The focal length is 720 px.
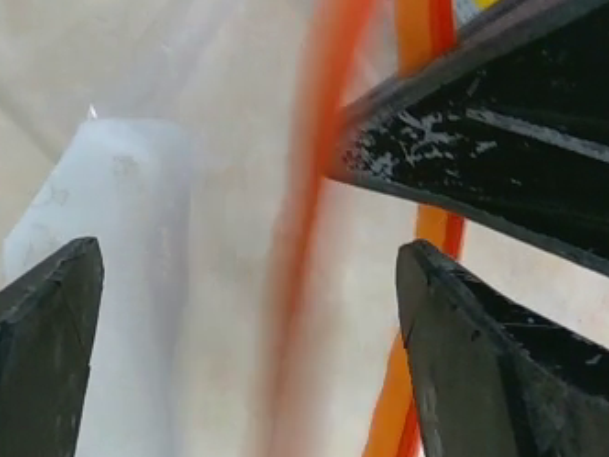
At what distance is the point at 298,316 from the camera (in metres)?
0.353

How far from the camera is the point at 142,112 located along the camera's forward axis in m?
0.353

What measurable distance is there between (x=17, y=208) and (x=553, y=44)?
10.76 inches

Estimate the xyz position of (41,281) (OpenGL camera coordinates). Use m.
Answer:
(-0.044, -0.009, -0.117)

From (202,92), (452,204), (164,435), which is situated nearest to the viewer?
(452,204)

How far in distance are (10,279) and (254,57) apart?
166mm

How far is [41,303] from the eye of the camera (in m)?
0.108

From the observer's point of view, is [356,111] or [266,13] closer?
[356,111]

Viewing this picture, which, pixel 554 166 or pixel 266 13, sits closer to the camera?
pixel 554 166

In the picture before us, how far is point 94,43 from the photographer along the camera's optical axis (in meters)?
0.354

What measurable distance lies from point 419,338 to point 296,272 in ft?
0.730

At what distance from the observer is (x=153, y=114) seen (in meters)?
0.354

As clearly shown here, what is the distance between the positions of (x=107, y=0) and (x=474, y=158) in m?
0.277

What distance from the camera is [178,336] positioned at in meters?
0.337

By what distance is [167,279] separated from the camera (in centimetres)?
34.1

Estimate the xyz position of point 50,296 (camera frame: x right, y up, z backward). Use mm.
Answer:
(-40, -11, -112)

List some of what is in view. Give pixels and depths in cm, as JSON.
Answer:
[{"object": "zip-top bag", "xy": [72, 0], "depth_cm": 35.5}]

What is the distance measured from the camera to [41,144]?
1.110 ft
